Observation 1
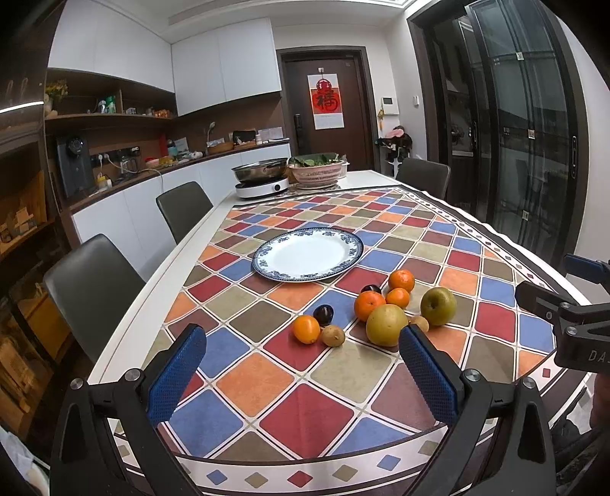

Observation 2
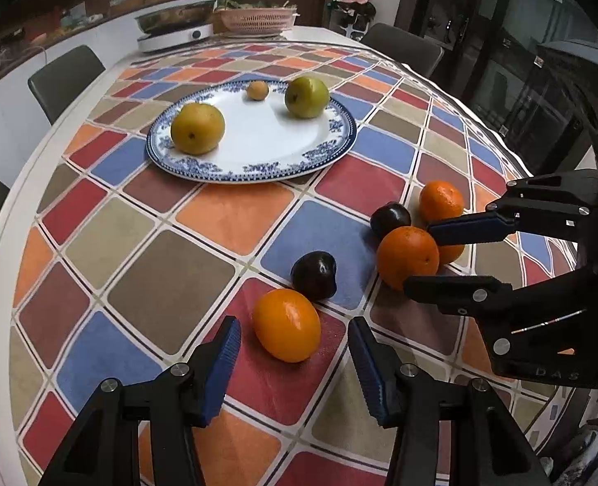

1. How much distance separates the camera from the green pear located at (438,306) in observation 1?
Roughly 9.6 in from the viewpoint.
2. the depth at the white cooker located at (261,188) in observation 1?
Close to 37.7 in.
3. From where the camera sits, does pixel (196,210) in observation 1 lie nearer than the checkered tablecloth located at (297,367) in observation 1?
No.
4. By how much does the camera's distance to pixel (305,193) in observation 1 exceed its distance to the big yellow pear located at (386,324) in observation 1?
My estimate is 28.3 in.
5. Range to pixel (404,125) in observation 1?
80.4 in.
